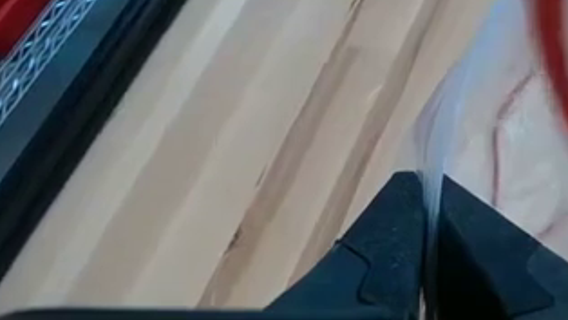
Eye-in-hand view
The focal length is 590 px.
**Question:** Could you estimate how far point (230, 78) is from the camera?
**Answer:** 39.4 centimeters.

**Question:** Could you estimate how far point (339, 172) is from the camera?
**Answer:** 32.7 centimeters.

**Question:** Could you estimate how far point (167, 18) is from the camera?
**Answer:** 44.3 centimeters.

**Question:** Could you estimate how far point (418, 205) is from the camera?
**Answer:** 8.8 centimeters.

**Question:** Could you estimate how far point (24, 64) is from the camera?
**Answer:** 150.9 centimeters.

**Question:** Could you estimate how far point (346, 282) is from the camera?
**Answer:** 6.6 centimeters.

